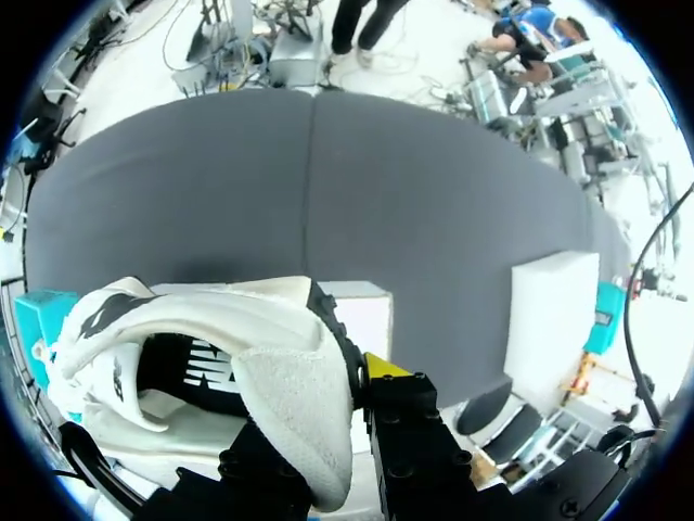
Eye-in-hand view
The estimated distance from the white shoebox at <363, 315> to the surface at <332, 123> is 31.9 cm.
The estimated distance from the surface at <537, 284> to the surface at <479, 245> is 18.4 cm.
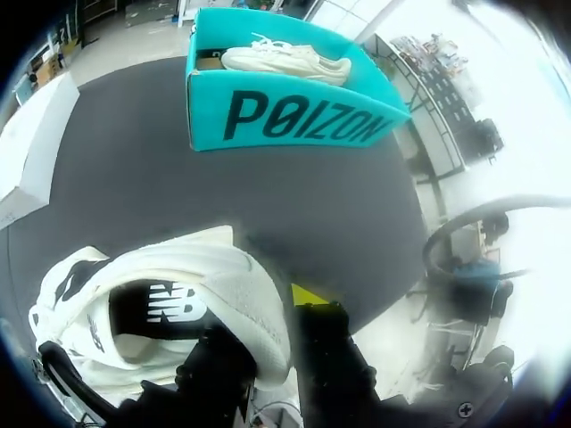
The estimated distance from the surface at <329, 192> to the teal box at <294, 116> is 15.9 cm.
The estimated distance from the surface at <374, 95> to the surface at <408, 335> is 221.5 cm.
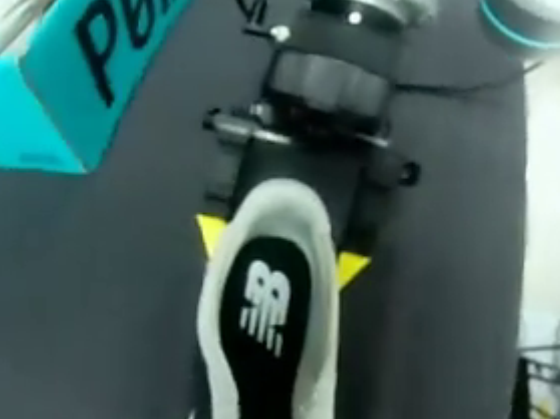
The estimated distance from the shoe at <259, 369> to the surface at <277, 311> is 4.1 cm.
The estimated distance from the surface at <456, 333> to the surface at <127, 301> is 26.9 cm.
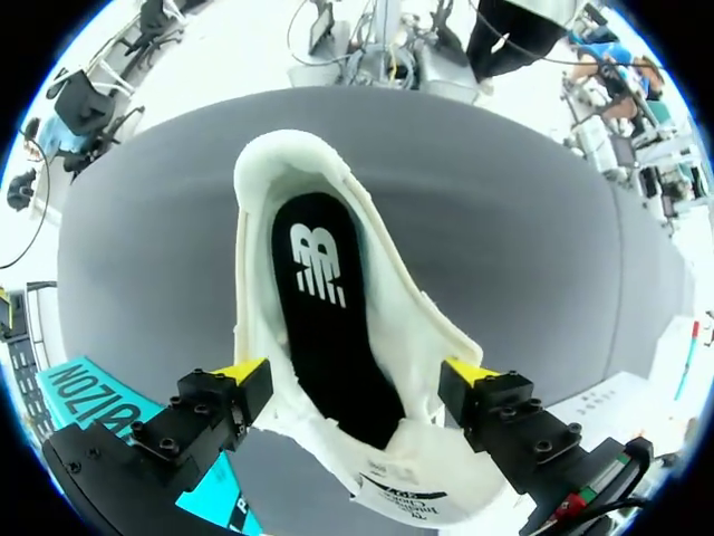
The estimated distance from the white sneaker at <263, 190> to the surface at <195, 228> is 14.8 cm.
The estimated distance from the surface at <484, 193> to the surface at <223, 375> is 24.4 cm.
